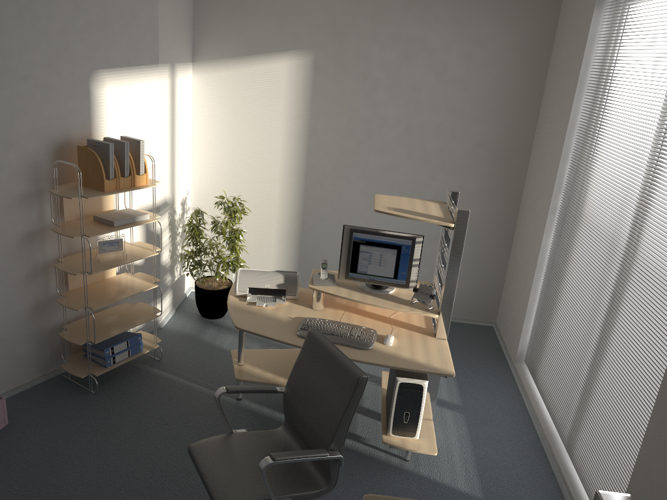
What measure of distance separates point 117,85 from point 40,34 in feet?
2.03

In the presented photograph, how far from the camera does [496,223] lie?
5240 mm

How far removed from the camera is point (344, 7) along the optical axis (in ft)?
15.6

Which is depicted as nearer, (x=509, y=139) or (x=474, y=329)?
(x=509, y=139)

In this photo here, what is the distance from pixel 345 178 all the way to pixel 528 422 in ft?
8.29

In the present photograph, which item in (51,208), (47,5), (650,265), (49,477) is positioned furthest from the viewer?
(51,208)

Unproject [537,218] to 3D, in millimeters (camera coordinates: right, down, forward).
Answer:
(1634, -253, 4623)

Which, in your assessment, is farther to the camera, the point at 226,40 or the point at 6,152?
the point at 226,40

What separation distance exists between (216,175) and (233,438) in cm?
302

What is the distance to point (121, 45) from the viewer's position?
12.9ft

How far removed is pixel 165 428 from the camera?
367cm

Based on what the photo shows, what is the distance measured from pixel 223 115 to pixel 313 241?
1.40 metres

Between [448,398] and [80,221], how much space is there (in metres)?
2.83

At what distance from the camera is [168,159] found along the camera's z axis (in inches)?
183

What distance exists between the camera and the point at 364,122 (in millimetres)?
5040

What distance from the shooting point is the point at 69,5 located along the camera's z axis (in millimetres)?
3537

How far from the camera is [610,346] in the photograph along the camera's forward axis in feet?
10.6

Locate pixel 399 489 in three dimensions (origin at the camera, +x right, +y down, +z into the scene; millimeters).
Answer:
(383, 1390, 3345)

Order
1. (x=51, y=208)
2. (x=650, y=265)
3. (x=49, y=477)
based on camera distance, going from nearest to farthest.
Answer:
(x=650, y=265)
(x=49, y=477)
(x=51, y=208)

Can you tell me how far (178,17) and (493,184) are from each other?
2.97 metres

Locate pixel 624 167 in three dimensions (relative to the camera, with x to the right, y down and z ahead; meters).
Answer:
(1.66, -0.47, 3.30)

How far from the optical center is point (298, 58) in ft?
16.1

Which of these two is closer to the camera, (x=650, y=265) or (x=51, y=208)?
(x=650, y=265)
